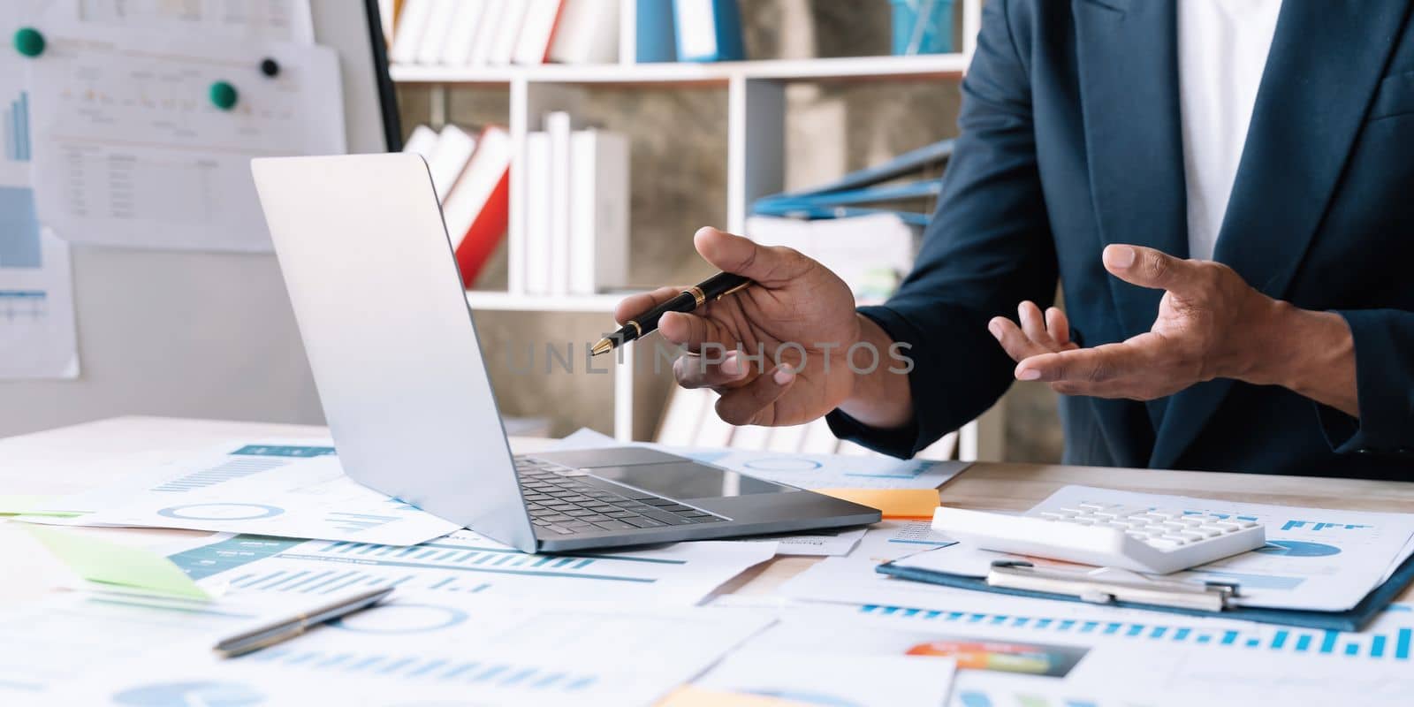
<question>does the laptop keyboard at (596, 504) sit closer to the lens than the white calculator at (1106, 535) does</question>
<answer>no</answer>
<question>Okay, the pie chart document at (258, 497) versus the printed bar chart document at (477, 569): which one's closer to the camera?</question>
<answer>the printed bar chart document</answer>
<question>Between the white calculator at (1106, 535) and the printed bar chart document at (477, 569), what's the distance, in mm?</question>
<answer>301 mm</answer>
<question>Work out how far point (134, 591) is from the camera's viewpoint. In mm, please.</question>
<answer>901 mm</answer>
